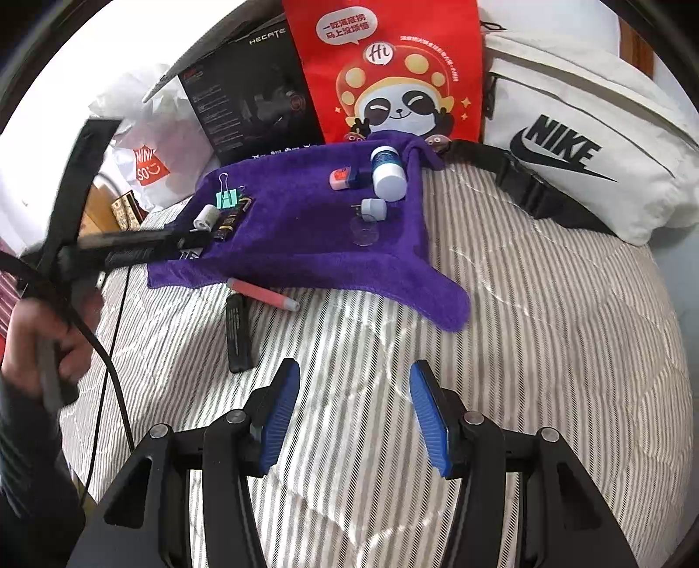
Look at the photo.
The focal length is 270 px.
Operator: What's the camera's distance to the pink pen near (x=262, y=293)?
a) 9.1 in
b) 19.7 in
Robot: a) 9.1 in
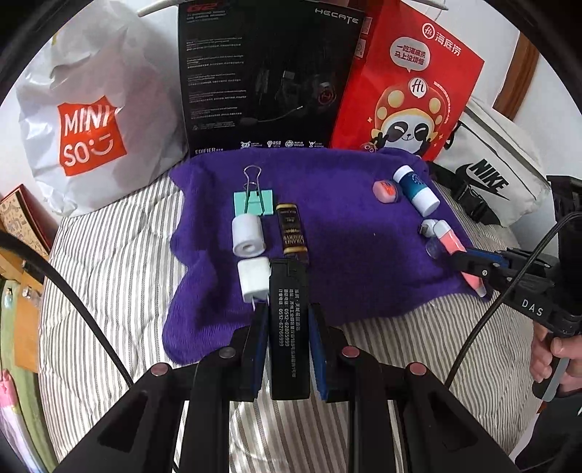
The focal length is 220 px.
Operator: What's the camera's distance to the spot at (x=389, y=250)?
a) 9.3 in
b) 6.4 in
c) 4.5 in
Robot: a) 9.3 in
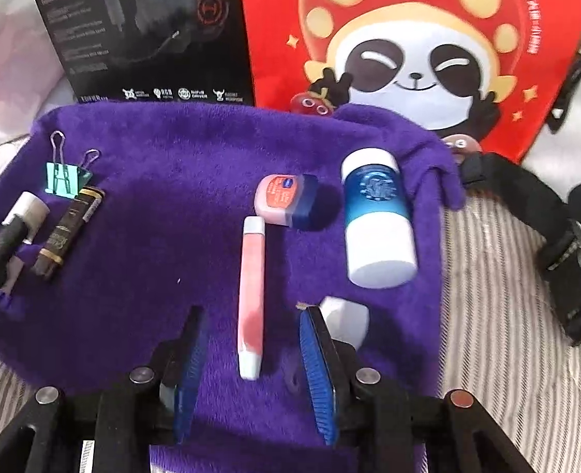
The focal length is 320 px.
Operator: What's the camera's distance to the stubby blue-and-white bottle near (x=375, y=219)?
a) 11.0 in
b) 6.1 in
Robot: b) 6.1 in
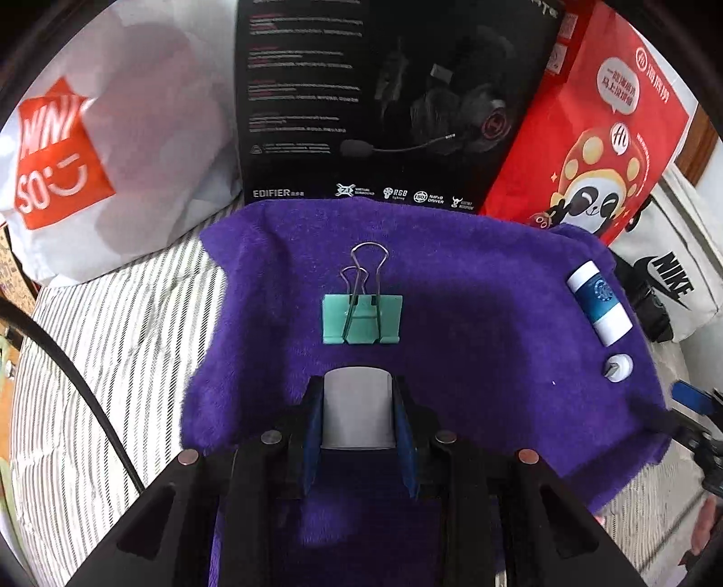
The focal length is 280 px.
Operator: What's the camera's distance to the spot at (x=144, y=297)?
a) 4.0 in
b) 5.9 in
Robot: b) 5.9 in
